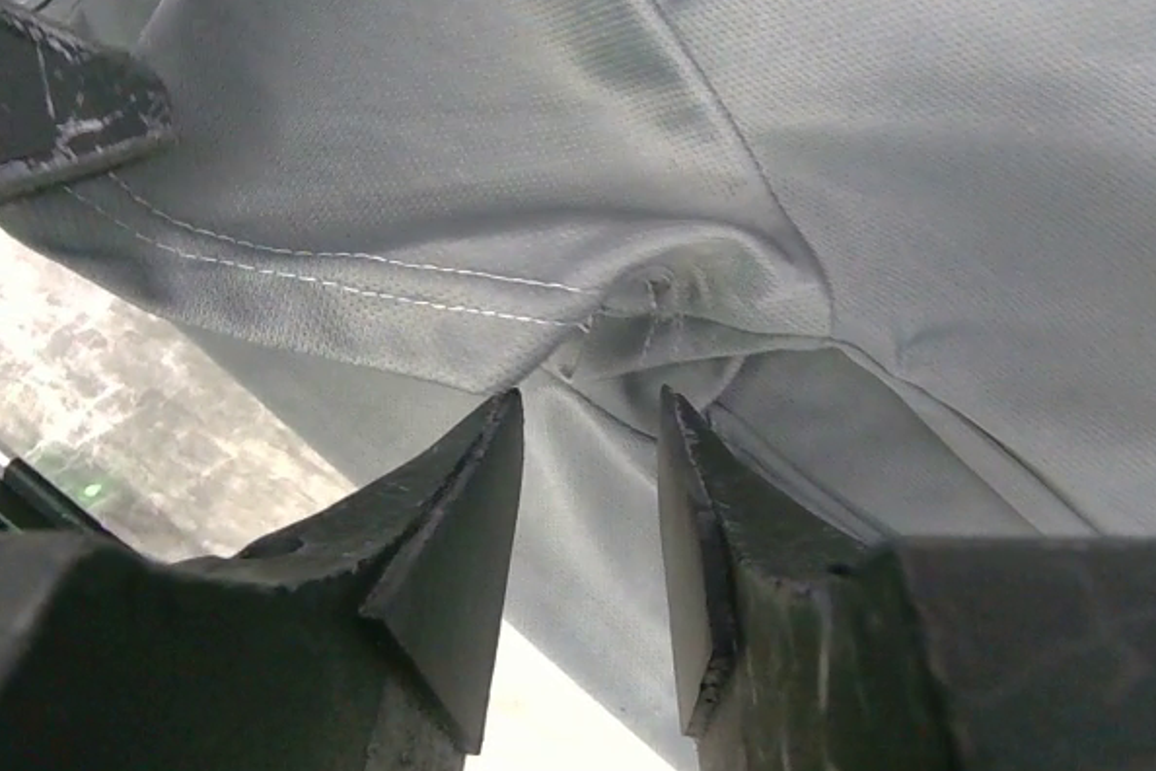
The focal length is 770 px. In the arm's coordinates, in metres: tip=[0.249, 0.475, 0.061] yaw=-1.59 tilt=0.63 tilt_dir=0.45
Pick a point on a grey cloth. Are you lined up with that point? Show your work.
Grey cloth: at (830, 143)
Where the gripper would land, going straight down: (643, 344)
Offset right in the picture ≈ 0.038 m
Offset up in the picture ≈ 0.049 m
Picture right, in the arm's axes = (cos(yaw), sin(yaw)) = (cos(-1.59), sin(-1.59)) = (-0.019, -1.000)
Picture up, in the arm's axes = (-sin(yaw), cos(yaw)) = (1.000, -0.019)
Move = offset right * picture right + offset up * picture up = 0.038 * (-0.019, -1.000) + 0.049 * (1.000, -0.019) = (0.048, -0.039) m
Goal = tip + move = (0.249, 0.475) + (0.048, -0.039) = (0.297, 0.436) m
Length of the move = sqrt(0.048^2 + (-0.039)^2) = 0.062 m
Lined up (within 0.02 m)? 0.062 >= 0.02, so no
